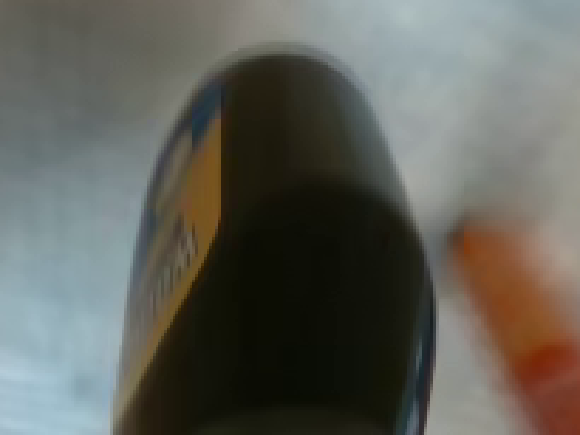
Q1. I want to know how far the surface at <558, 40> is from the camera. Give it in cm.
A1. 27.3 centimetres

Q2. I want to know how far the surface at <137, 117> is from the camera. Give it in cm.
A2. 27.5 centimetres

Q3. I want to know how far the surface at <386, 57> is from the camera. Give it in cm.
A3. 27.2 centimetres

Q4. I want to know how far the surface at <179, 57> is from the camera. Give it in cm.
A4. 26.9 centimetres

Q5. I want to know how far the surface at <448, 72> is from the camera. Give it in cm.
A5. 27.5 centimetres

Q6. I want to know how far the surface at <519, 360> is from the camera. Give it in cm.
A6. 22.9 centimetres

